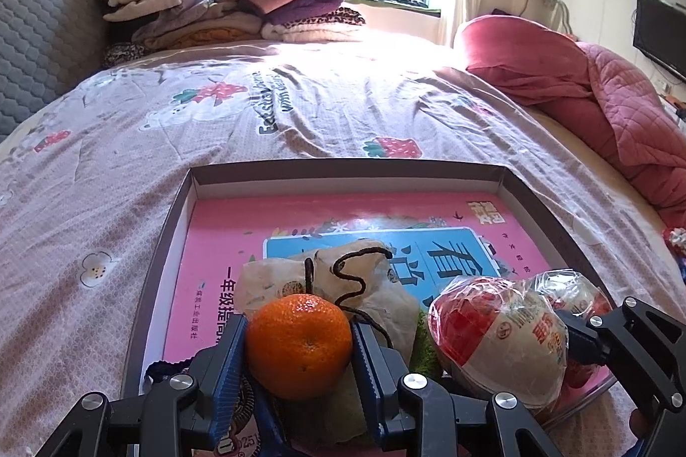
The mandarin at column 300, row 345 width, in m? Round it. 0.04 meters
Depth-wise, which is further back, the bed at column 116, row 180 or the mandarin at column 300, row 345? the bed
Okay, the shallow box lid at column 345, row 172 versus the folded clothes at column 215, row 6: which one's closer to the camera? the shallow box lid
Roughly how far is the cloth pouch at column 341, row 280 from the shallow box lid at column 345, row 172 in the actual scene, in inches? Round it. 6 inches
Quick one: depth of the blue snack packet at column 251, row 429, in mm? 101 millimeters
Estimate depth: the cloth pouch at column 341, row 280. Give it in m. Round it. 0.12 meters
